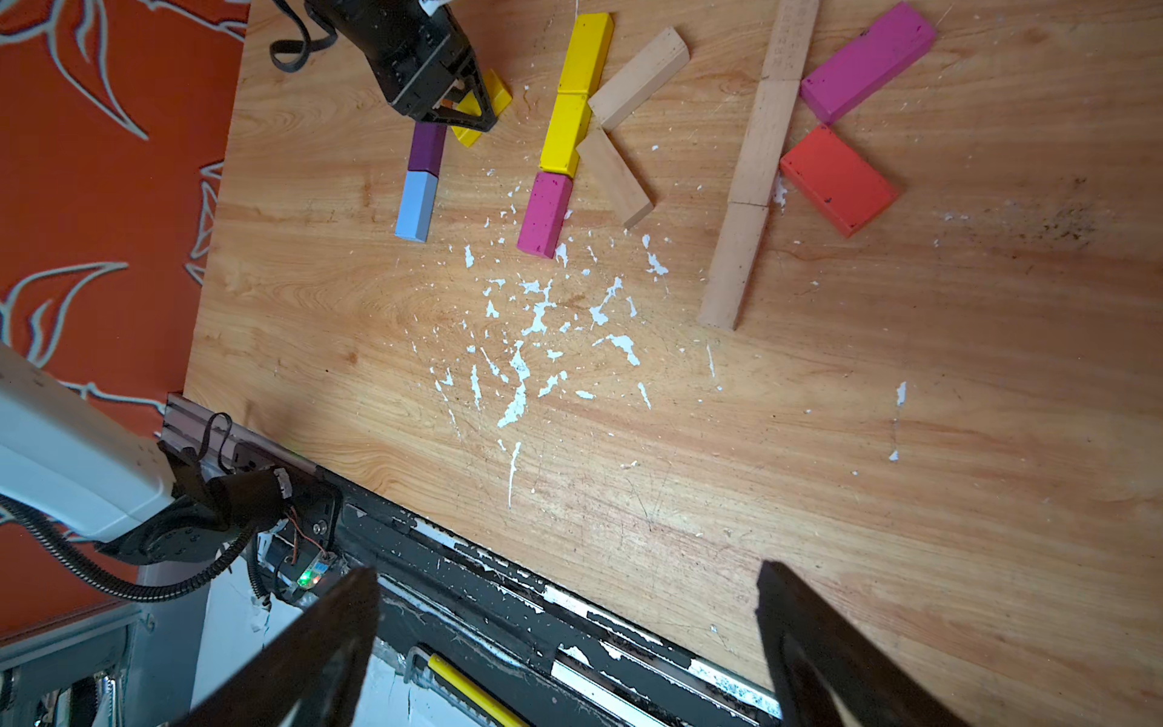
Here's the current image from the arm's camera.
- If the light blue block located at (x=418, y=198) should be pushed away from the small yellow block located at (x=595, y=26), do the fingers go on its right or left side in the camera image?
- right
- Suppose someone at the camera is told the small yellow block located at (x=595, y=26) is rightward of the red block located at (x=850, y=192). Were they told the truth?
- no
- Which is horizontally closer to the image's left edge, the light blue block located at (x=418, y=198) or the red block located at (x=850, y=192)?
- the light blue block
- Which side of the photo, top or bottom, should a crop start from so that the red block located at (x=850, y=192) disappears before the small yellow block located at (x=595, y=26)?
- bottom
